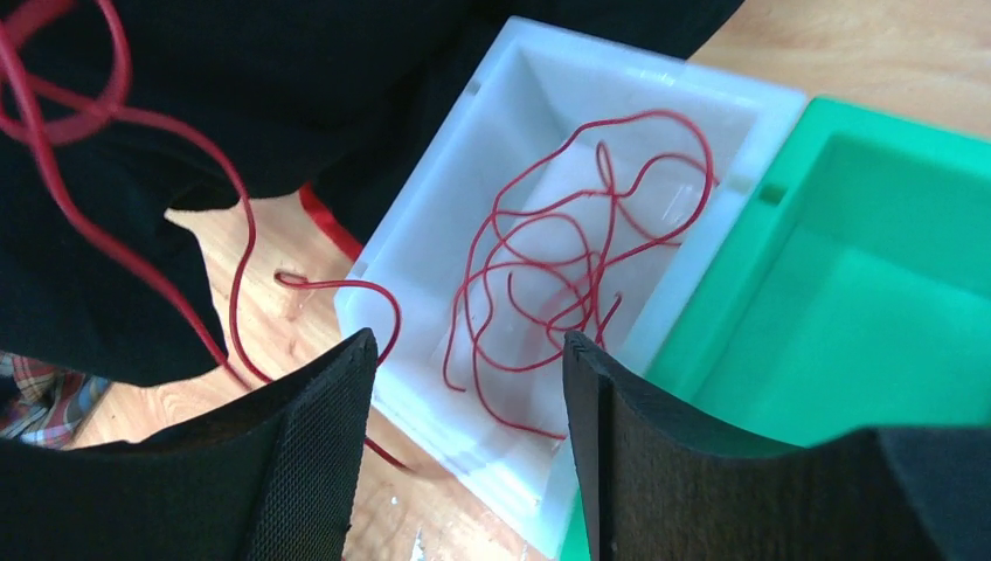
Q1. If this photo were mirrored side-to-side, on which side of centre would the black garment at pixel (318, 82) be: right or left?
A1. Right.

Q2. Of two statements, 'the plaid cloth at pixel (49, 394) is left of the centre' and 'the plaid cloth at pixel (49, 394) is right of the centre', which is false, the second or the first?
A2. The second.

Q3. Which side of the frame should the arm head for if it wants to avoid the plaid cloth at pixel (49, 394): left or right?
A3. Right.

